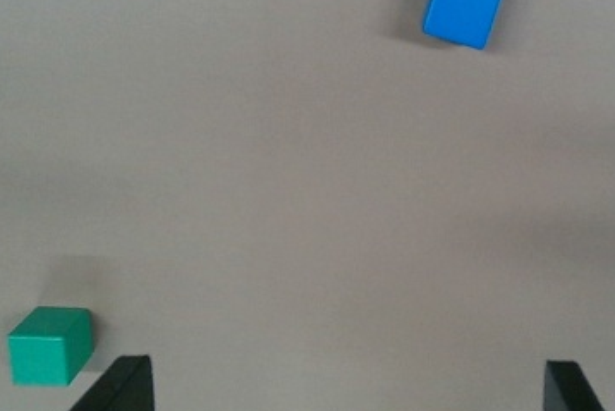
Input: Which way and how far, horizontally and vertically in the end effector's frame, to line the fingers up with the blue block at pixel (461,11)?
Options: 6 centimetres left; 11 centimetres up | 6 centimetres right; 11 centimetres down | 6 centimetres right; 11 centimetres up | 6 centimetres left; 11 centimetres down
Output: 6 centimetres right; 11 centimetres up
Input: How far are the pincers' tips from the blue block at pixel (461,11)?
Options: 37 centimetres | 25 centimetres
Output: 37 centimetres
